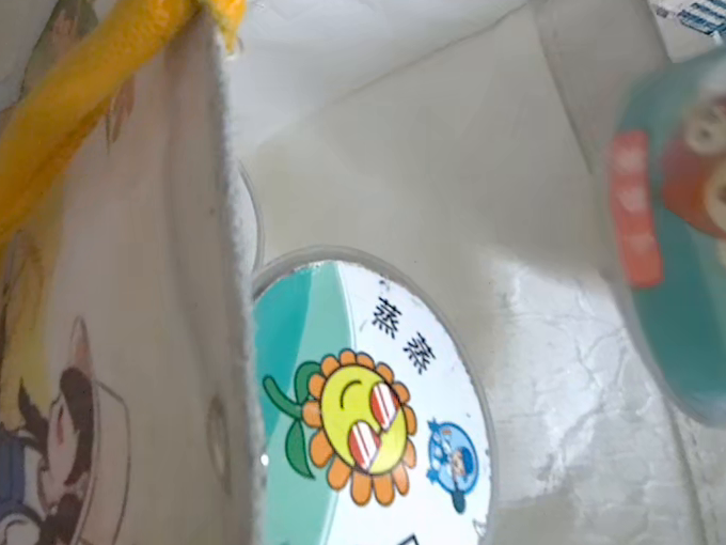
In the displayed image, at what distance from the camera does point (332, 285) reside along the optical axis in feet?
0.56

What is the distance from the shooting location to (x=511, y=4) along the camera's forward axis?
0.708ft

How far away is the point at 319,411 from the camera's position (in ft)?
0.52

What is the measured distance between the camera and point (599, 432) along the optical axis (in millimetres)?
248

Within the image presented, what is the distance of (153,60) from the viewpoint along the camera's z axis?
10.6 centimetres

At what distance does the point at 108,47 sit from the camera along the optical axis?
0.11 metres

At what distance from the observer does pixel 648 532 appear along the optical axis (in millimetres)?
241

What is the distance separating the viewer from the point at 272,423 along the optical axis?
15.2 cm

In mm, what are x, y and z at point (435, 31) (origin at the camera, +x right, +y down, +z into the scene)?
(21, -71, 220)

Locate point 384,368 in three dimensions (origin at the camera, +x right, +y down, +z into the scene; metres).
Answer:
(0.003, 0.020, 0.172)

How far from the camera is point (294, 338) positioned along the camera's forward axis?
161mm
